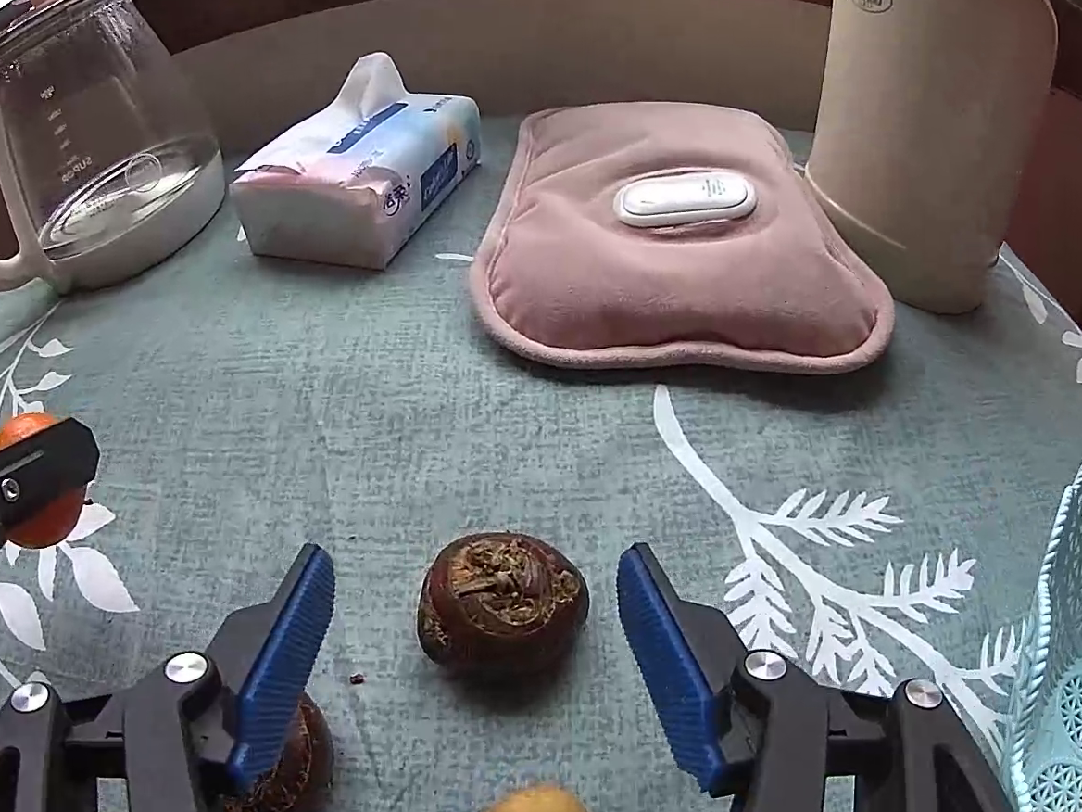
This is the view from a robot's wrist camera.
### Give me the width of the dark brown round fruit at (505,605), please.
Close to 0.041 m.

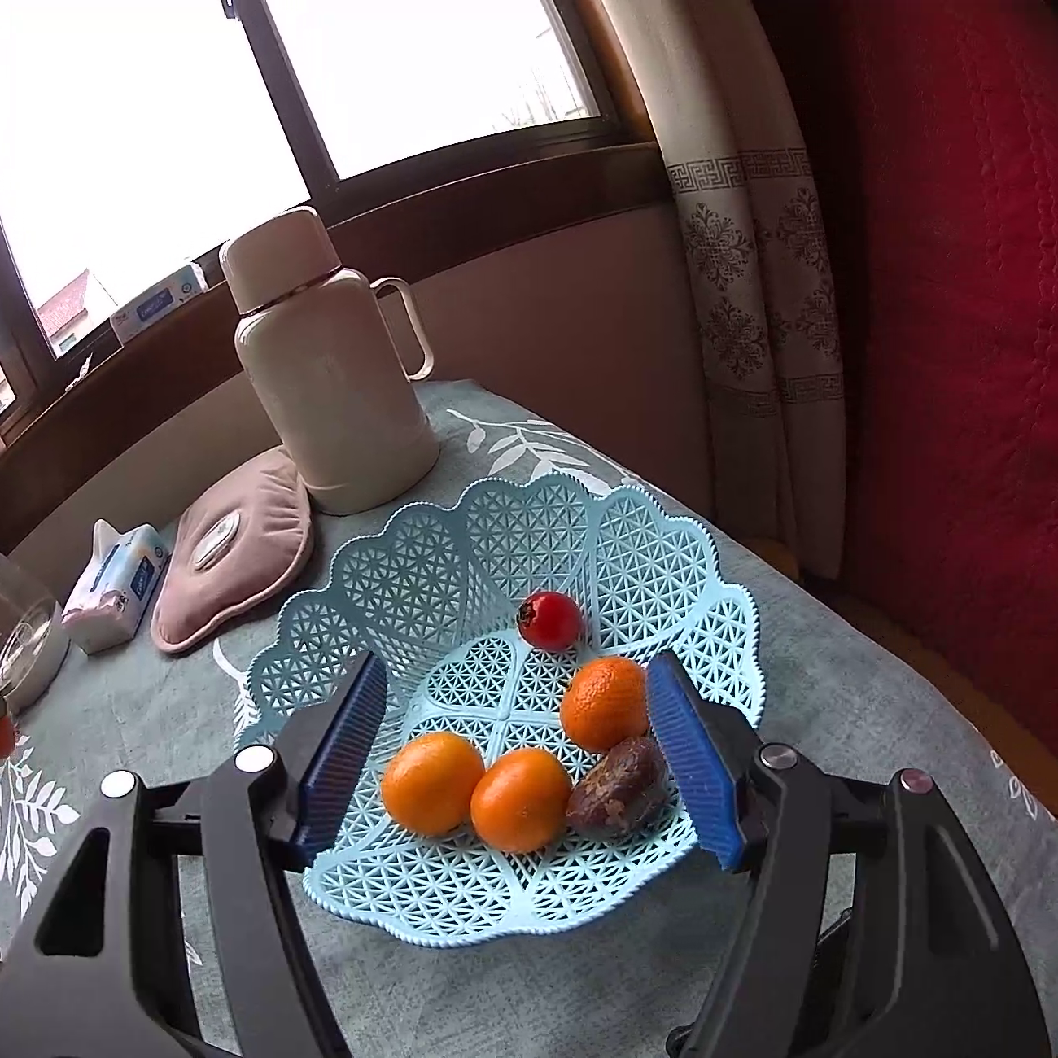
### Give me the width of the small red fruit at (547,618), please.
Close to 0.029 m.

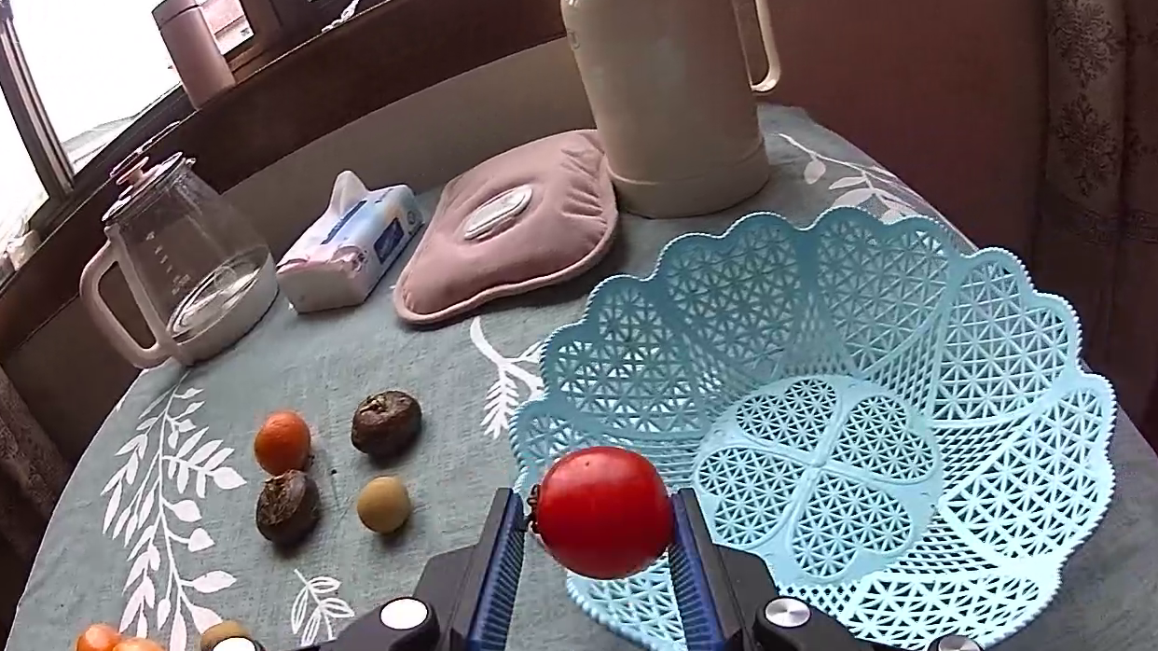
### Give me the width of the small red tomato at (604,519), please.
Close to 0.029 m.

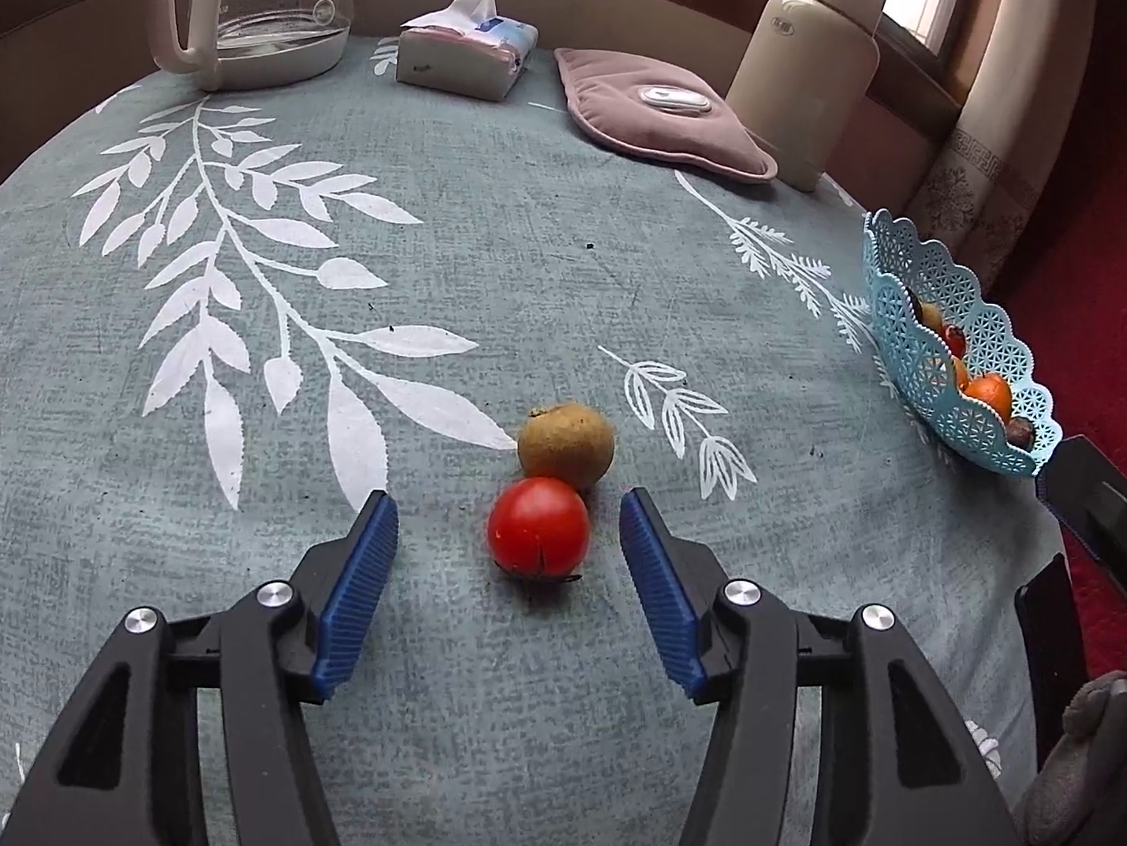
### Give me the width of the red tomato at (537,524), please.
Close to 0.026 m.

